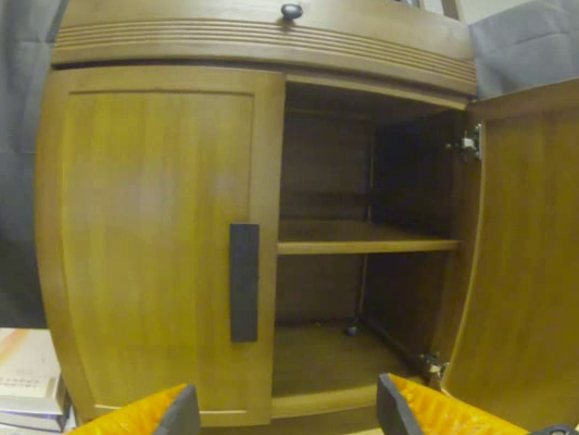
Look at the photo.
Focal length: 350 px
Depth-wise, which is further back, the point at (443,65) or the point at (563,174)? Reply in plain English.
The point at (443,65) is the farther one.
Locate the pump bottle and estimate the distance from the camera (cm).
This image doesn't seem to have a pump bottle in it.
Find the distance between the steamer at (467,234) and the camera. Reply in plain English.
I'd need a view that shows the steamer, and this one doesn't.
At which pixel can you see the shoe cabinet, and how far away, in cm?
(263,29), 36.8cm
